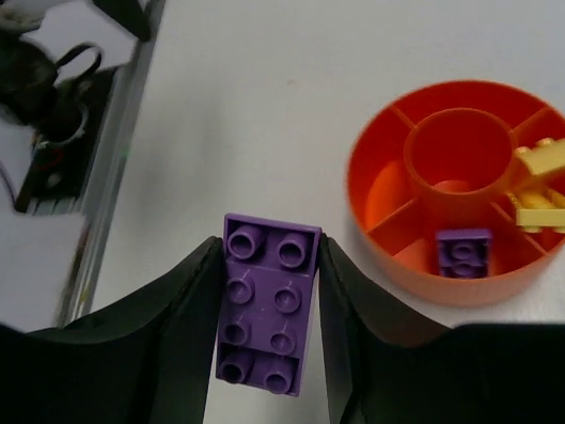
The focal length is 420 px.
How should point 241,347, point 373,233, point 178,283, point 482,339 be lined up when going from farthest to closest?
point 373,233 → point 241,347 → point 178,283 → point 482,339

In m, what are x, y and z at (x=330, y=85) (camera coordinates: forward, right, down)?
(0.460, 0.054, -0.140)

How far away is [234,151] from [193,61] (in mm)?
174

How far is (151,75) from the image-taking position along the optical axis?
1.872ft

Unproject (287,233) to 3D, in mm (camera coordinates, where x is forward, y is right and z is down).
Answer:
(138, 2, 7)

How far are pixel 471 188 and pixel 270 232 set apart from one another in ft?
0.792

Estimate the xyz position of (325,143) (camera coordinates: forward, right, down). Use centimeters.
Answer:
(42.9, 4.4, -7.1)

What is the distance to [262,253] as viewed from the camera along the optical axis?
14.0 centimetres

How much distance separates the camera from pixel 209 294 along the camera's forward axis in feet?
0.381

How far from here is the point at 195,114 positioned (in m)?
0.508

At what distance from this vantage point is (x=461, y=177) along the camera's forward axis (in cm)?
32.5

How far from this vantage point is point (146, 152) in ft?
1.667

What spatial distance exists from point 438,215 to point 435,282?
0.141ft

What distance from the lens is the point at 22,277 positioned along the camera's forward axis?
1.576ft

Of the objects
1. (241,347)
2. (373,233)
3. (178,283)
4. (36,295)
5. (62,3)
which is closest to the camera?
(178,283)

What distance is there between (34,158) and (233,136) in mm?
281

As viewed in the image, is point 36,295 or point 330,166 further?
point 36,295

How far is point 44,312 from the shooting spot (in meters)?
0.448

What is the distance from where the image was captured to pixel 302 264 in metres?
0.138

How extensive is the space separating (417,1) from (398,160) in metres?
0.245

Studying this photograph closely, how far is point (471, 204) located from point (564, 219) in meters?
0.048

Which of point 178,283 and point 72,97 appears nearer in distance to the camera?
point 178,283

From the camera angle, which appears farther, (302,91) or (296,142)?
(302,91)
